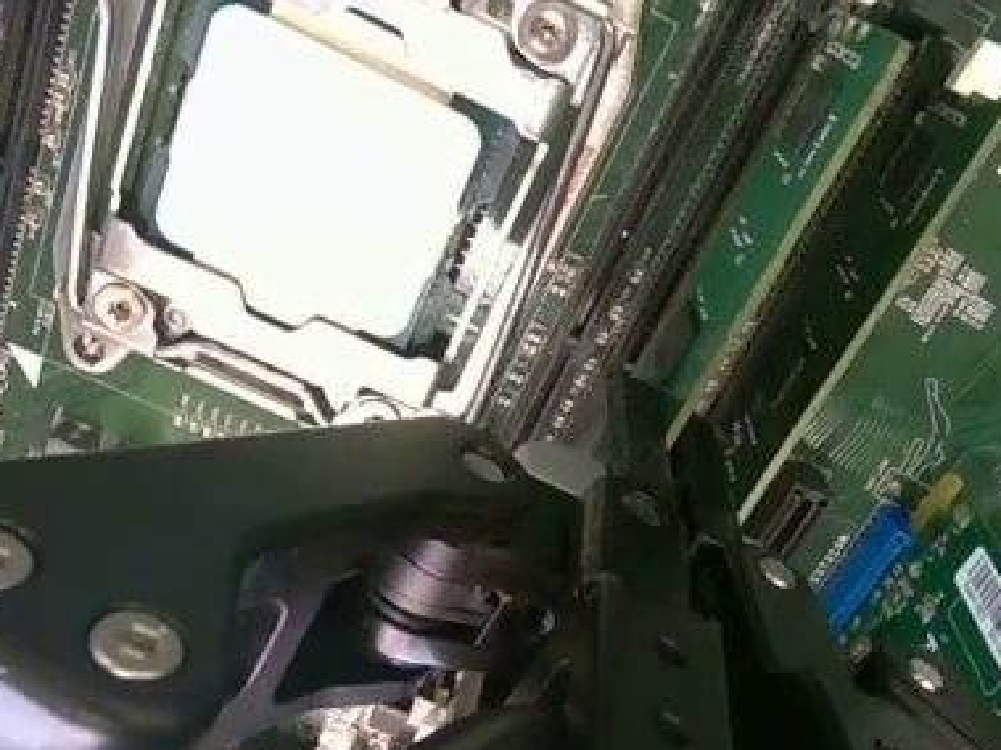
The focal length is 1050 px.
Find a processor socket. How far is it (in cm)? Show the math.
Pixel: (352, 106)
Edges: (88, 108), (583, 190)
Size in the image = sqrt((583 - 88)^2 + (190 - 108)^2) = 502 px
True size ≈ 7.8 cm
Depth = focal length * true size / size in the image = 1050 * 7.8 / 502 = 16.3 cm
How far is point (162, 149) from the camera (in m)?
0.161
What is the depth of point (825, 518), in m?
0.193
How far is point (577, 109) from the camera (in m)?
0.157
